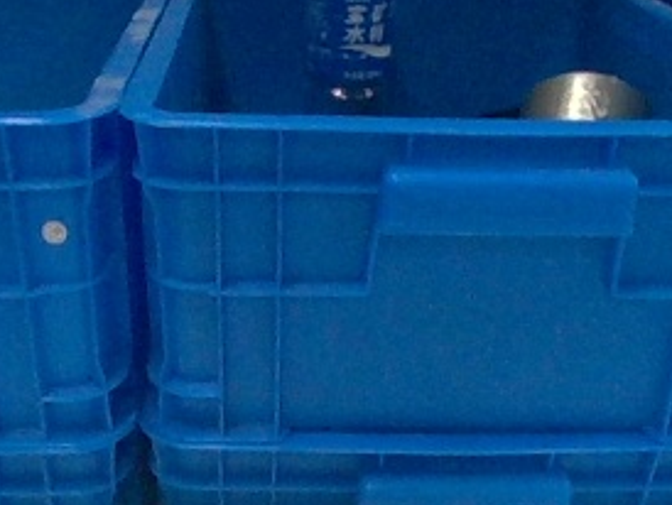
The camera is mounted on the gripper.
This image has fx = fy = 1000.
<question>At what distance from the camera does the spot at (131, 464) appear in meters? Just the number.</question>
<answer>0.484</answer>
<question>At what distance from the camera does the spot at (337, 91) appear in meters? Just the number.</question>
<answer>0.744</answer>
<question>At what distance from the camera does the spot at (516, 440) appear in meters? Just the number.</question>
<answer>0.479</answer>
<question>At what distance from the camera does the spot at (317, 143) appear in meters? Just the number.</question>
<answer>0.409</answer>
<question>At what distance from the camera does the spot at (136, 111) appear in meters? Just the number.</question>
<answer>0.409</answer>
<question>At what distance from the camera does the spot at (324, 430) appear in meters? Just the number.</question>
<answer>0.474</answer>
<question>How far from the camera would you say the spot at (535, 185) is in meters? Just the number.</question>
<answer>0.410</answer>
